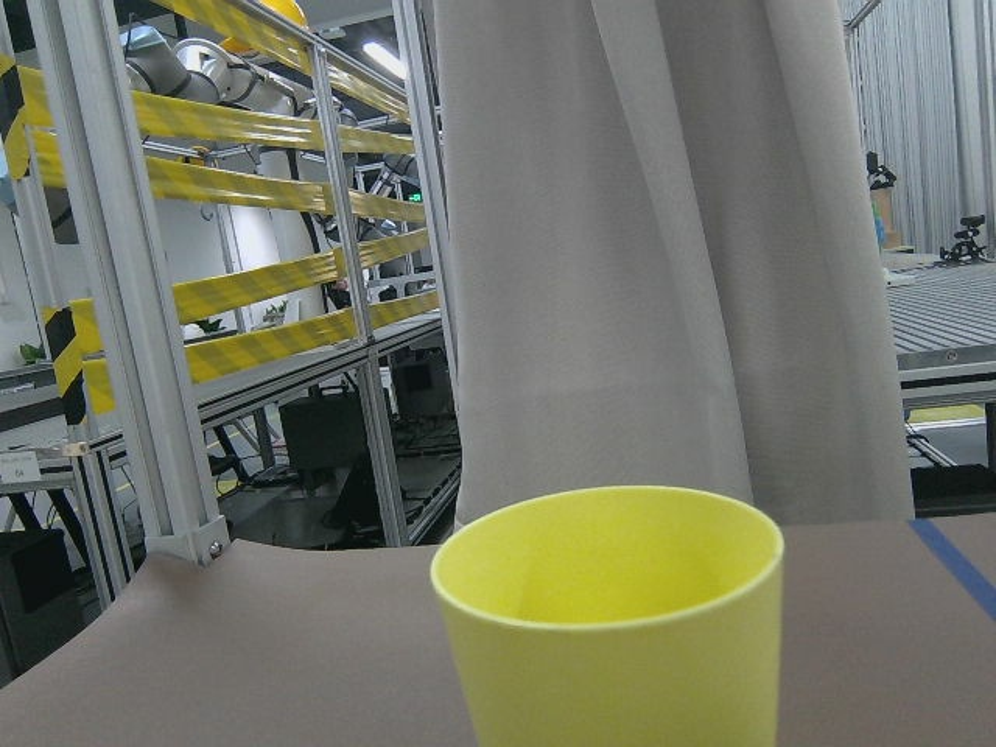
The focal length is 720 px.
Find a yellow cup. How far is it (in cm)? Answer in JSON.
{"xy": [589, 634], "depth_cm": 12.9}
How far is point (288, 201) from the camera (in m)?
1.944
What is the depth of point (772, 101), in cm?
81.4
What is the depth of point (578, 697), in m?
0.134
